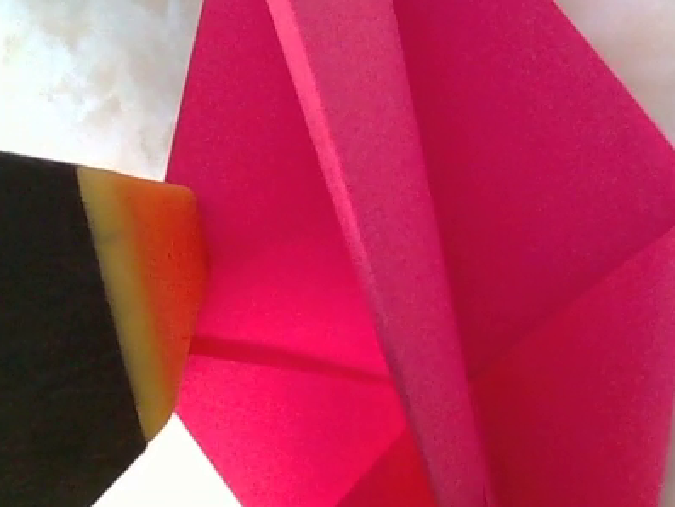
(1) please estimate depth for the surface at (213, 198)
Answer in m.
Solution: The surface at (213, 198) sits about 0.121 metres away.
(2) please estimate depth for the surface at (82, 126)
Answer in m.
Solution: The surface at (82, 126) sits about 0.189 metres away.
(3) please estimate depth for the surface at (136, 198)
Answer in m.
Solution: The surface at (136, 198) sits about 0.083 metres away.
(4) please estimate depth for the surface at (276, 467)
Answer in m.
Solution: The surface at (276, 467) sits about 0.120 metres away.
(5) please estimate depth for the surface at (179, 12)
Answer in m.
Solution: The surface at (179, 12) sits about 0.160 metres away.
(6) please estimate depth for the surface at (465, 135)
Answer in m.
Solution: The surface at (465, 135) sits about 0.103 metres away.
